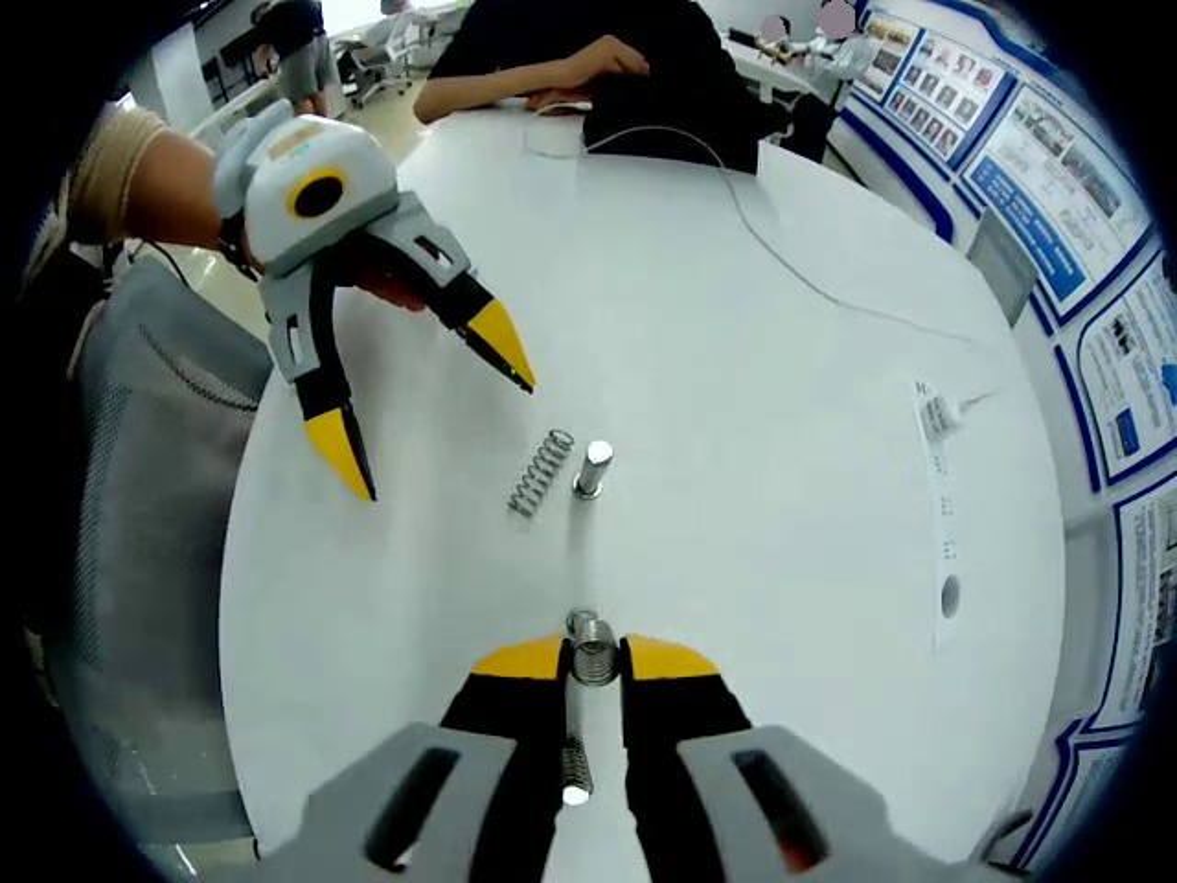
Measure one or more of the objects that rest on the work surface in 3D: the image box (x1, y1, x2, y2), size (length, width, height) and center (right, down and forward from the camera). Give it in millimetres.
1. metal pin: [572, 440, 612, 500], [15, 14, 58], [1, 18, 195] mm

